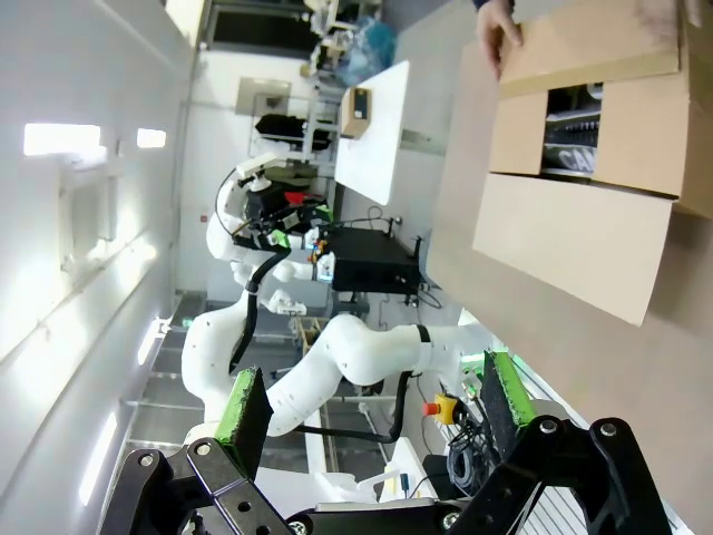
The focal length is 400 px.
- Who is nearer to the camera, point (x=497, y=169) or point (x=367, y=465)?
- Point (x=497, y=169) is nearer the lens.
- Who is nearer to the camera, point (x=478, y=242) or point (x=127, y=75)?
- Point (x=478, y=242) is nearer the lens.
- Who is nearer to the camera, point (x=130, y=240) or point (x=88, y=450)?
- Point (x=88, y=450) is nearer the lens.
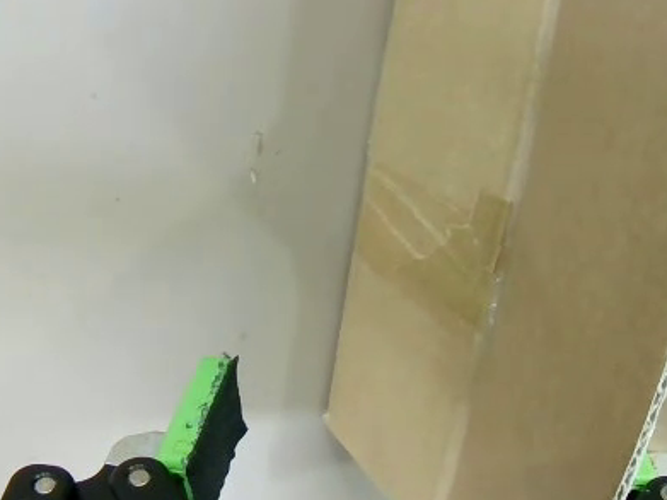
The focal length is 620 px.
- Who is nearer to the camera, point (x=53, y=309) or point (x=212, y=424)?
- Point (x=212, y=424) is nearer the lens.
- Who is nearer to the camera, point (x=319, y=413) or point (x=348, y=62)?
- Point (x=348, y=62) is nearer the lens.
- Who is nearer to the camera, point (x=357, y=214) or point (x=77, y=272)?
- Point (x=77, y=272) is nearer the lens.
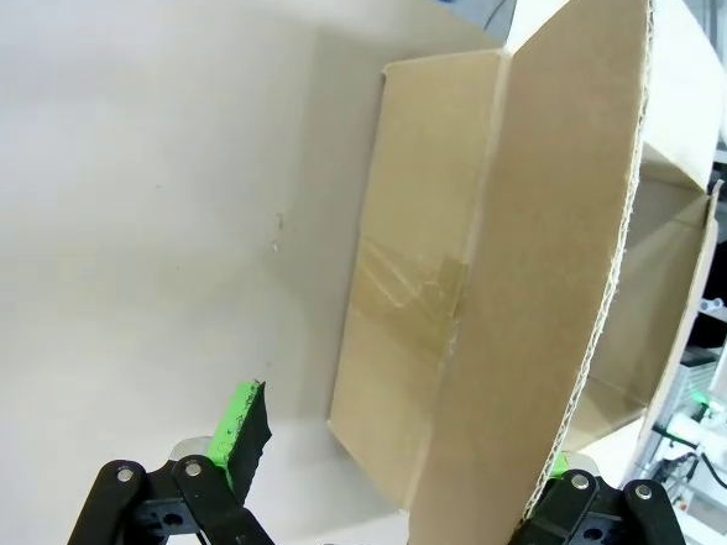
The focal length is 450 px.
- Who is nearer to the camera, point (x=260, y=87) or point (x=589, y=408)?
- Point (x=260, y=87) is nearer the lens.
- Who is nearer to the camera, point (x=0, y=426) or point (x=25, y=43)?
- Point (x=25, y=43) is nearer the lens.
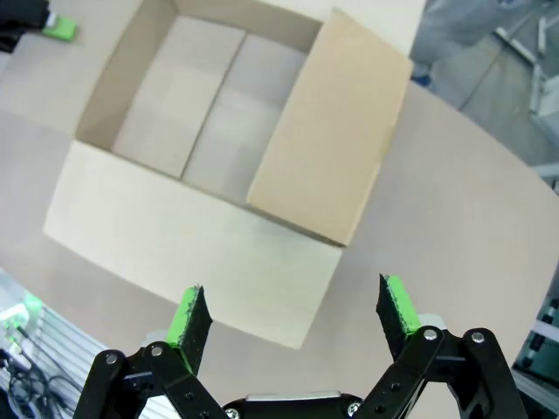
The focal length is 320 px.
- Who is nearer to the camera, point (x=440, y=74) or point (x=33, y=308)?
- Point (x=33, y=308) is nearer the lens.
